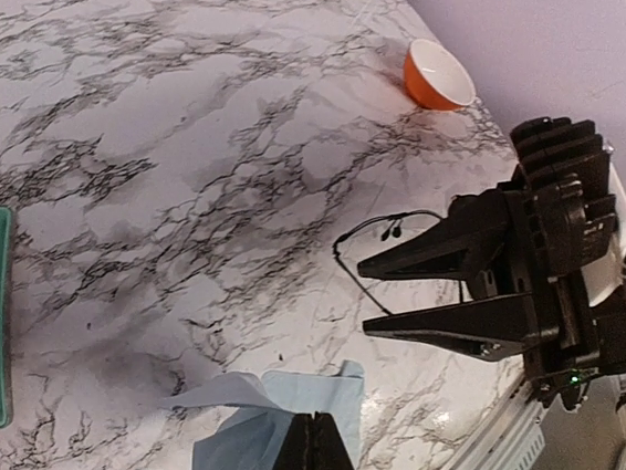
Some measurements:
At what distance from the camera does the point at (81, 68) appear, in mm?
291 millimetres
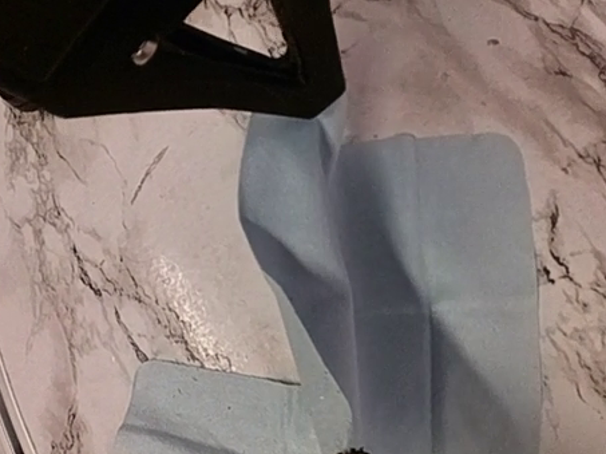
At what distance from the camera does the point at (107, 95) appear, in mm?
84 millimetres
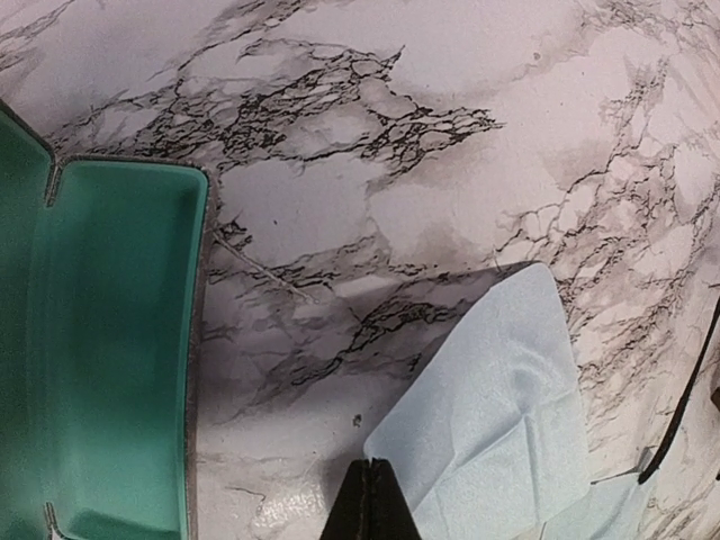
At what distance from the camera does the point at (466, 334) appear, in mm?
151 millimetres
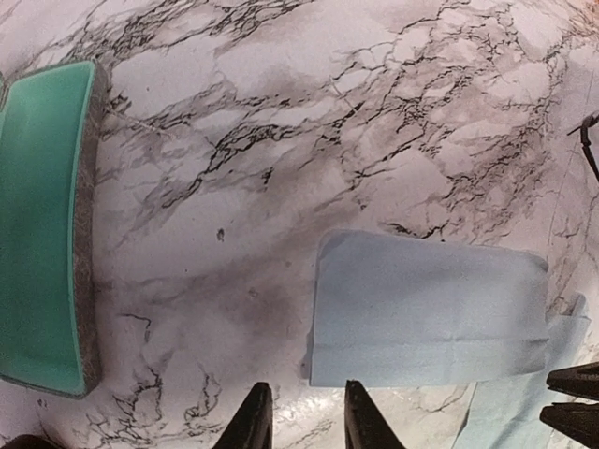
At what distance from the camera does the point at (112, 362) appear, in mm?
122 millimetres
